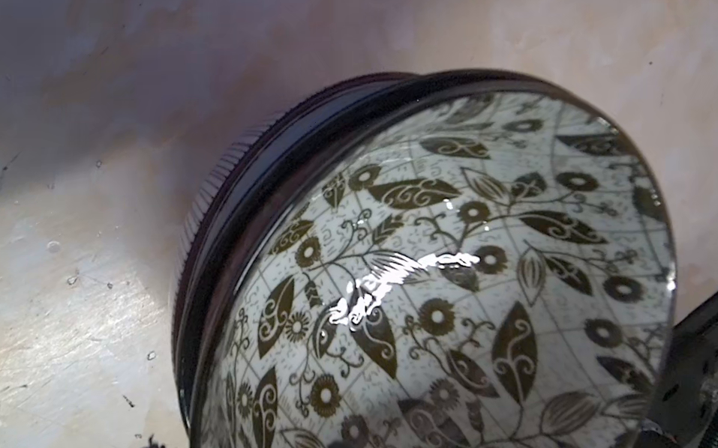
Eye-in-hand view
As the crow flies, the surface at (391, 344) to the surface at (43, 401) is 0.116 m.
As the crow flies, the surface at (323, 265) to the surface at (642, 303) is 0.082 m.
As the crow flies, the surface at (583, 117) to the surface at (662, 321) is 0.060 m.
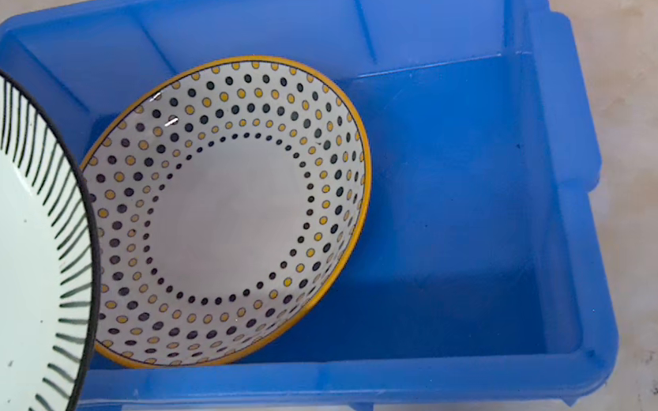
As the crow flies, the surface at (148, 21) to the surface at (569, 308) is 0.308 m.
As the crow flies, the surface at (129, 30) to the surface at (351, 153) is 0.174 m.
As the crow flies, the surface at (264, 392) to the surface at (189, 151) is 0.225 m.
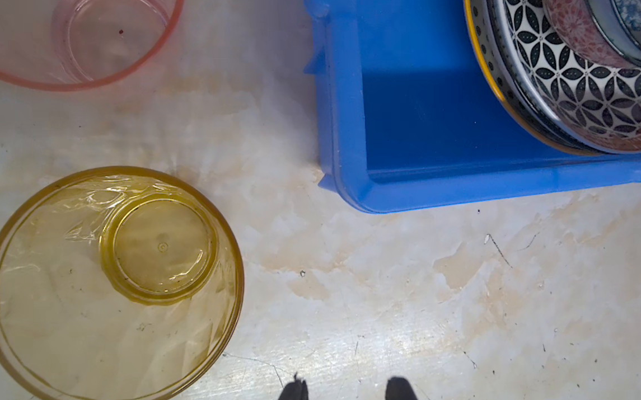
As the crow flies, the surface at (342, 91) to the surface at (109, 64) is 0.145 m.
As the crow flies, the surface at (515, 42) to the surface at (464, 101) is 0.051 m.
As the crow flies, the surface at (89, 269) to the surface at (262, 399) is 0.128 m.
